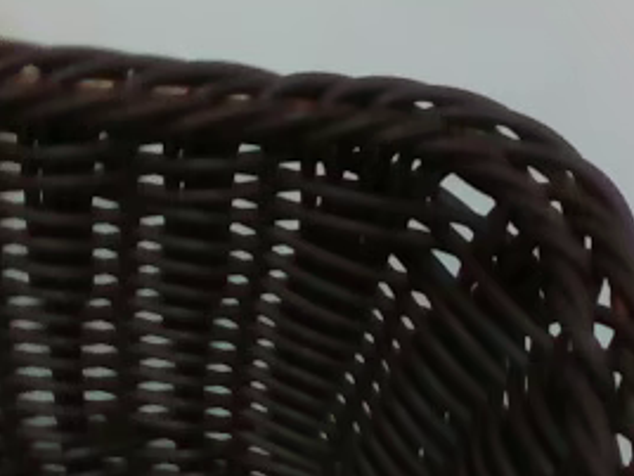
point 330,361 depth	32.4 cm
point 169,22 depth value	44.7 cm
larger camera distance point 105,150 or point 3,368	point 3,368
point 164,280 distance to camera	30.9 cm
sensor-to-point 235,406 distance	34.1 cm
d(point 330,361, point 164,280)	4.3 cm
